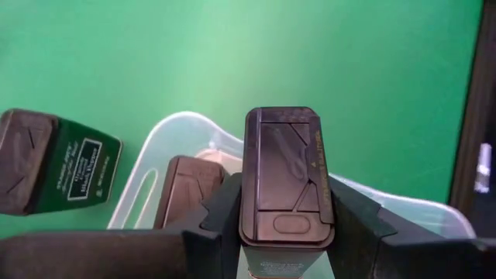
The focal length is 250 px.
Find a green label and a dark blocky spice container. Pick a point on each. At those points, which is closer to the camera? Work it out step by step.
Green label: pixel (53, 162), depth ≈ 14.8 cm
Dark blocky spice container: pixel (286, 167), depth ≈ 9.0 cm
Depths: 9.0 < 14.8
Closer to the camera: dark blocky spice container
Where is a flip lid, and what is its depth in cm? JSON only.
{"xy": [287, 132], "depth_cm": 9.8}
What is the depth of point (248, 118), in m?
0.104
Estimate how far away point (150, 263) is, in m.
0.035
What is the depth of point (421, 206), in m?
0.235
